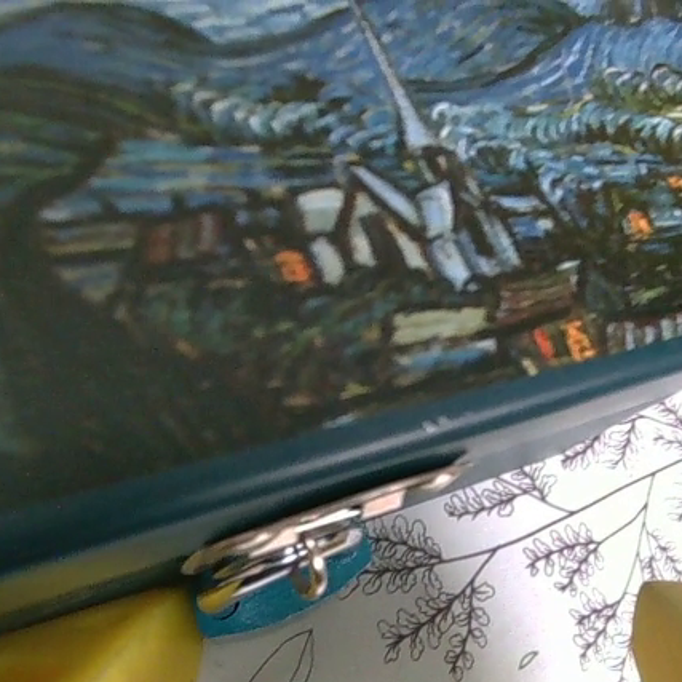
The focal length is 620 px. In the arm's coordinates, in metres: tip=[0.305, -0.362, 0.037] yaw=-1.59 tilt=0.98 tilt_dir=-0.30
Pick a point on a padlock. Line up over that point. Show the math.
Padlock: at (275, 607)
Where the gripper would land: (375, 625)
Error right in the picture ≈ -0.021 m
Error up in the picture ≈ 0.001 m
Picture right, in the arm's axes = (cos(yaw), sin(yaw)) = (cos(-1.59), sin(-1.59)) = (-0.019, -1.000)
Picture up, in the arm's axes = (-sin(yaw), cos(yaw)) = (1.000, -0.019)
Move = error right × picture right + error up × picture up = -0.021 × (-0.019, -1.000) + 0.001 × (1.000, -0.019) = (0.001, 0.021) m
Target = tip + move = (0.305, -0.362) + (0.001, 0.021) = (0.306, -0.341) m
Distance to move = √(0.001² + 0.021²) = 0.021 m
Already lined up (within 0.02 m)? 0.021 ≥ 0.02, so no
